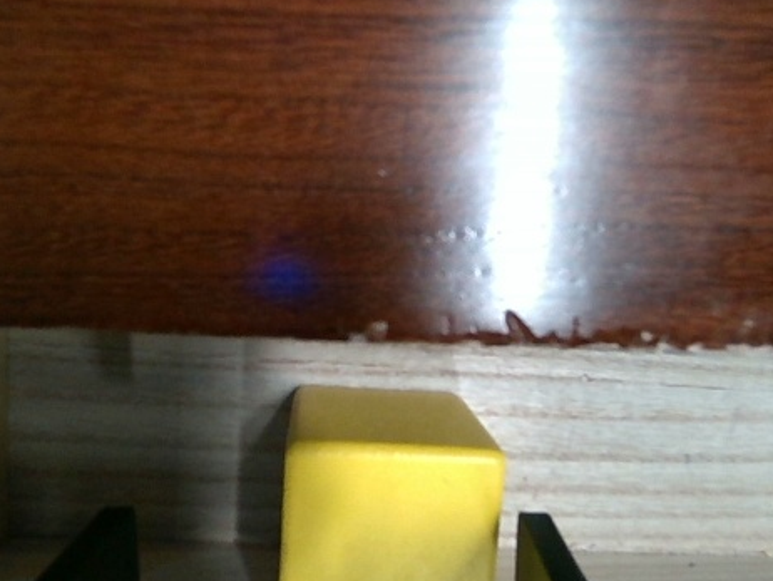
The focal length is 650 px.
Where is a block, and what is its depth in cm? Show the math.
Position in the image: (395, 473)
Opposite edges: (284, 517), (498, 527)
Apparent size = sqrt((498 - 284)**2 + (527 - 517)**2) = 214 px
Physical size ~ 4.8 cm
Depth = focal length * physical size / apparent size = 650 * 4.8 / 214 = 14.6 cm
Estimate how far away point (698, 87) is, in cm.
9.9
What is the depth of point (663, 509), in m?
0.201
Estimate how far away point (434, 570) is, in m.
0.145
